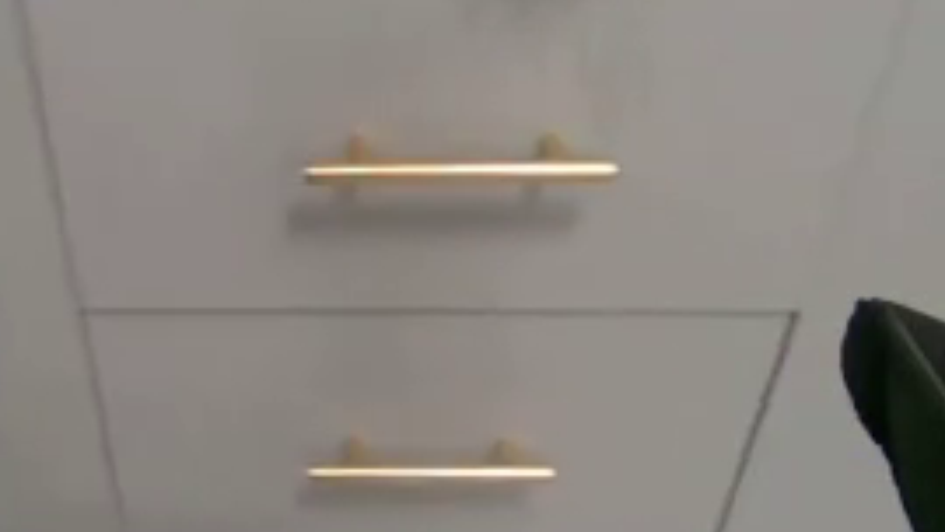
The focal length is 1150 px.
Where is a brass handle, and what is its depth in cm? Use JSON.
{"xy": [509, 467], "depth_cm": 74.4}
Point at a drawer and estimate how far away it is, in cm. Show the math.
Location: (617, 397)
Edges: (110, 432), (747, 432)
Size in the image = 747 - 110 = 637 px
Actual size ≈ 39.8 cm
Distance = focal length * actual size / size in the image = 1150 * 39.8 / 637 = 71.9 cm
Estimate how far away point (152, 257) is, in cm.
61.3
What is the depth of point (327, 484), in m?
0.758
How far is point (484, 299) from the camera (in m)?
0.635
